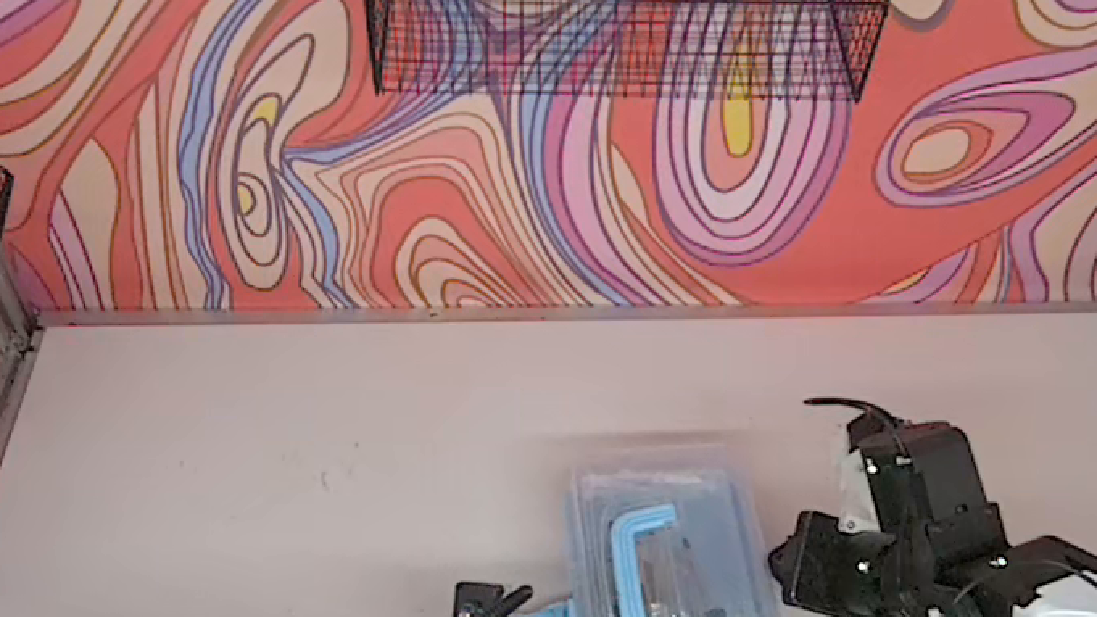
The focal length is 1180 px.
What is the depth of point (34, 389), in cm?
119.5
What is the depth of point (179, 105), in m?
1.089
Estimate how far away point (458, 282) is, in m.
1.256
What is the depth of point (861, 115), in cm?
111.5
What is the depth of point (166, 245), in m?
1.212
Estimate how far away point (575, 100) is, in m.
1.107
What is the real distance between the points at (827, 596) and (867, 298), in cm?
55.3
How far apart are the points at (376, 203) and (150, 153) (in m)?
0.218
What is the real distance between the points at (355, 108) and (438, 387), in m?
0.308
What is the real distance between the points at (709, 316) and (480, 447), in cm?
31.8
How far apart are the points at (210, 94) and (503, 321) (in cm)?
37.5
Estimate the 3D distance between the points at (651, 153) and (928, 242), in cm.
31.5
